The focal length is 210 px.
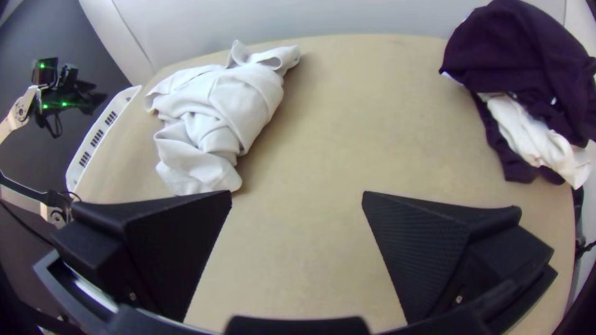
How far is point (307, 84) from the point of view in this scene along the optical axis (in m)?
0.358

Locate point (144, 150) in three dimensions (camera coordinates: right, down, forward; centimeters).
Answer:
(-35.3, 1.9, 39.5)

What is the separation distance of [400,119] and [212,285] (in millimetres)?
313

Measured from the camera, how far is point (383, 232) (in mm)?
84

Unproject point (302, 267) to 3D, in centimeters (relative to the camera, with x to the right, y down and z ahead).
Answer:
(0.3, 12.4, 18.5)

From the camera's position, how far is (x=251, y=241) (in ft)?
0.708

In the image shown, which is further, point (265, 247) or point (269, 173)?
point (269, 173)

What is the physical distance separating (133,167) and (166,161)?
232 mm

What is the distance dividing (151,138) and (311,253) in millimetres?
435

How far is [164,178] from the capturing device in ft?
0.877

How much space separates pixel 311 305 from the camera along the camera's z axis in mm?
158

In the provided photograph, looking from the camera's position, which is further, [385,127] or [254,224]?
[385,127]

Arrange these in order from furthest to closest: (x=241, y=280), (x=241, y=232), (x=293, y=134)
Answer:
(x=293, y=134), (x=241, y=232), (x=241, y=280)

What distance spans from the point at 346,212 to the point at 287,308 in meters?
0.118

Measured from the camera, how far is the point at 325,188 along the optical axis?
23.3 cm

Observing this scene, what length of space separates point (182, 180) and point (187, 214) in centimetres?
23.4

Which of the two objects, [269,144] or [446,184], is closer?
[446,184]

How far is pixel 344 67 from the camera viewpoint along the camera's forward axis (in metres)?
0.363

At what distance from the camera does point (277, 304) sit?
0.539ft

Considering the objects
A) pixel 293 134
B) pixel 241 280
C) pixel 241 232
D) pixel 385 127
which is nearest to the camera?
pixel 241 280

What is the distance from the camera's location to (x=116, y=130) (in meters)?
0.546

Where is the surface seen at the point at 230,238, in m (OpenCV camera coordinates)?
(-0.080, 0.113, 0.224)

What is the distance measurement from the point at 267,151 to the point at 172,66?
2.300ft
